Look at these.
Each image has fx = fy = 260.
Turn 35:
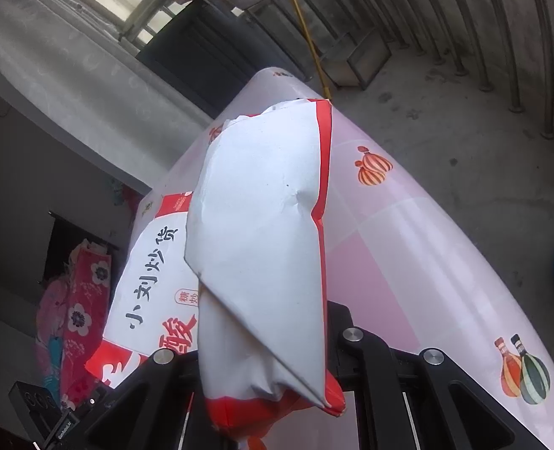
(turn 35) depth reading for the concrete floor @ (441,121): 0.69 meters
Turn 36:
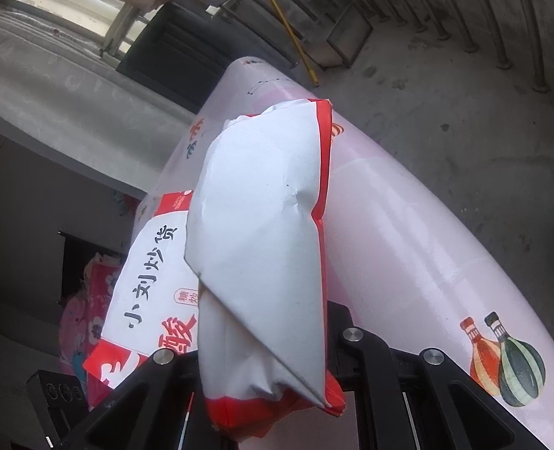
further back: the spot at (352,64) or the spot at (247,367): the spot at (352,64)
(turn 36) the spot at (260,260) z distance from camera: 0.07 meters
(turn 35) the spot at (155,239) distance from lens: 0.18 meters
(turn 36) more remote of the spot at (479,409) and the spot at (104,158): the spot at (104,158)
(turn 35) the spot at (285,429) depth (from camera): 0.16 meters
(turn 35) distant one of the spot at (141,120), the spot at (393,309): the spot at (141,120)
